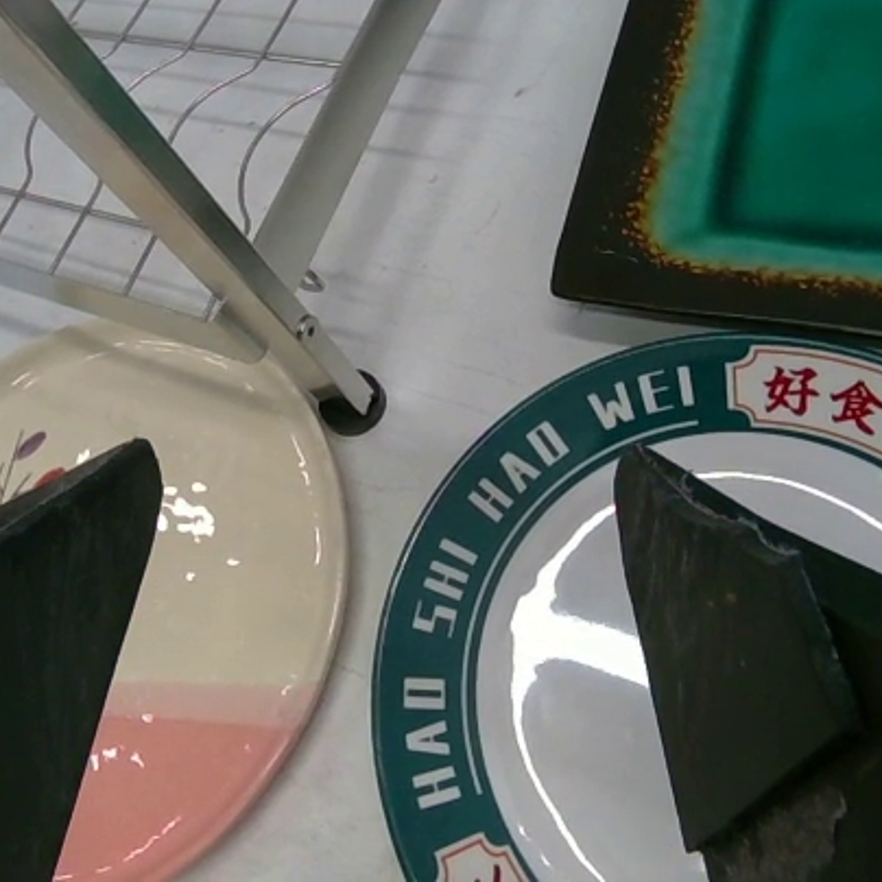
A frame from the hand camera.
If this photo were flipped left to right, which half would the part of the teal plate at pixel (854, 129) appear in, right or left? left
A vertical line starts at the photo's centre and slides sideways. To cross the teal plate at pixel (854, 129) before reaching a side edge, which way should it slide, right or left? right
